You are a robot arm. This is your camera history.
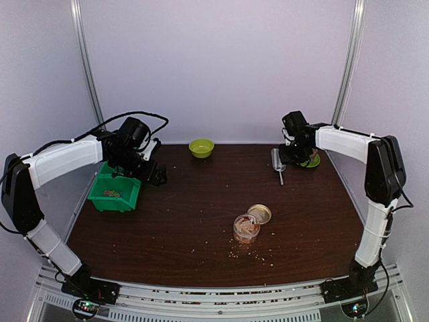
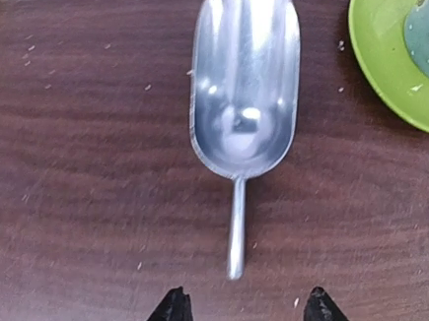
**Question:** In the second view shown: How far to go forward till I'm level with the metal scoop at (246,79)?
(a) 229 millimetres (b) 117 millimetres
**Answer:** b

